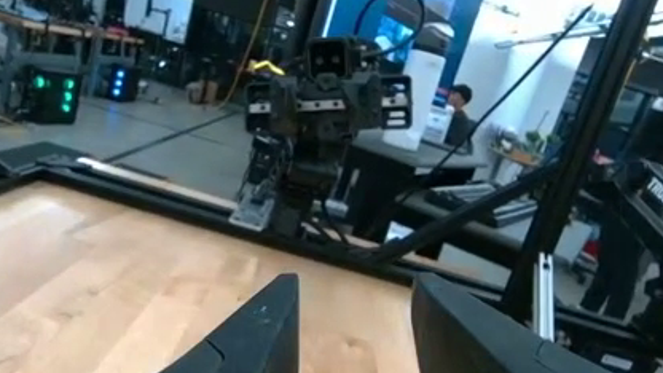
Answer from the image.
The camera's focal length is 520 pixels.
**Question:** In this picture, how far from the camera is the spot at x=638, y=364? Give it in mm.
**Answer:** Roughly 765 mm.

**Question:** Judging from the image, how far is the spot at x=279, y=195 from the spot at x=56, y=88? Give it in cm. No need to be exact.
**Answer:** Estimated: 417 cm.

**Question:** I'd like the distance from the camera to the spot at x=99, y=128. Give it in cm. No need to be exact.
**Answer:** 434 cm, roughly.

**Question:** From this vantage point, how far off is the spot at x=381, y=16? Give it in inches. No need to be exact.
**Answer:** About 46 in.

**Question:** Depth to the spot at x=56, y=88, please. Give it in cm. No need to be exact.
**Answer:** 420 cm.

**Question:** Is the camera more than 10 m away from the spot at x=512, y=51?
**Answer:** No.

